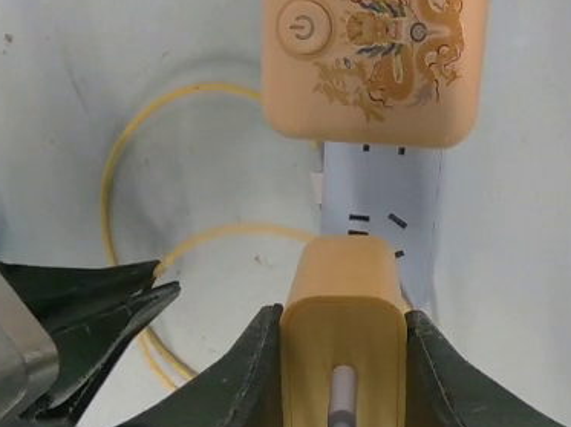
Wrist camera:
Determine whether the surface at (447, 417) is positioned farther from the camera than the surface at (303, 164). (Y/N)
N
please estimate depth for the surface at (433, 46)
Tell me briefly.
Roughly 14.6 cm from the viewpoint.
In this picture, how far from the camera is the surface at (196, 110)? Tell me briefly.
Approximately 26.1 cm.
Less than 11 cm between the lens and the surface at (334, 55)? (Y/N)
N
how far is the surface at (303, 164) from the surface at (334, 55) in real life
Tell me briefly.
approx 10.2 cm
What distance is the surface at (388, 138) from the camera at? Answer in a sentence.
Its depth is about 15.5 cm.
